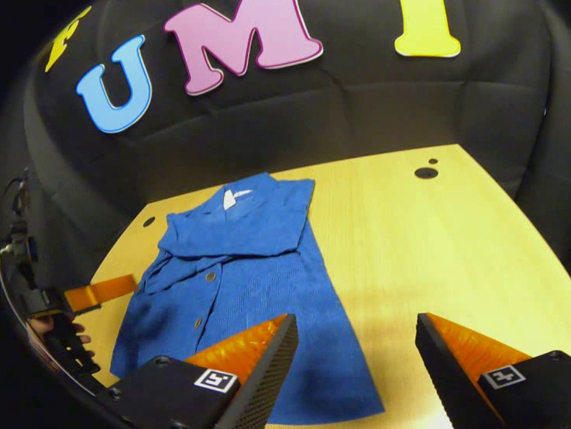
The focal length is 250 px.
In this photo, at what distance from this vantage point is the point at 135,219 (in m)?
0.822

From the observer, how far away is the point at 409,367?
18.5 centimetres

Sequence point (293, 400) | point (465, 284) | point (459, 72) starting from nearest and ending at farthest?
point (293, 400) → point (465, 284) → point (459, 72)

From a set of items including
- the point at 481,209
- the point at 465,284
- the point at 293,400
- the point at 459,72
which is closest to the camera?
the point at 293,400

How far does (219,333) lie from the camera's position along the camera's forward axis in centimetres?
29.8

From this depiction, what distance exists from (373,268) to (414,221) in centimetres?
12.5

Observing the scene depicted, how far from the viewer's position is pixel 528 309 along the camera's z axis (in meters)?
0.161

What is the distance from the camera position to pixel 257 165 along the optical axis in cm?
71.2

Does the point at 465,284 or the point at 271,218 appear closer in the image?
the point at 465,284

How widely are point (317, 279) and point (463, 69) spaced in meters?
0.641

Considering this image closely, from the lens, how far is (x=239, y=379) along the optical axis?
7.6cm

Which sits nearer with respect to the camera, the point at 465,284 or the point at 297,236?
the point at 465,284

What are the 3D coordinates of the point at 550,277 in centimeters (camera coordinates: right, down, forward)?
(33.5, 9.8, 17.0)

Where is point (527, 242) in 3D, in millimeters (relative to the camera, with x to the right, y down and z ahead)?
(349, 49, 231)

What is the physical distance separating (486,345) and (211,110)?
70.7cm

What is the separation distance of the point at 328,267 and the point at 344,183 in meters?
0.267

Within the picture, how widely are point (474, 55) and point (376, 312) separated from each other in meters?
0.683

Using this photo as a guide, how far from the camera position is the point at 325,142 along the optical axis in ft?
2.064

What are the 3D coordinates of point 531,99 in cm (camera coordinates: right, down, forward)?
(66.7, -39.4, 36.1)

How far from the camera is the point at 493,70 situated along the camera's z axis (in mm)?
358

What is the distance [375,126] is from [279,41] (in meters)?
0.347

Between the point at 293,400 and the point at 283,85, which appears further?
the point at 283,85

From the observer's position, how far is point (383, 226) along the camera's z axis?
383mm
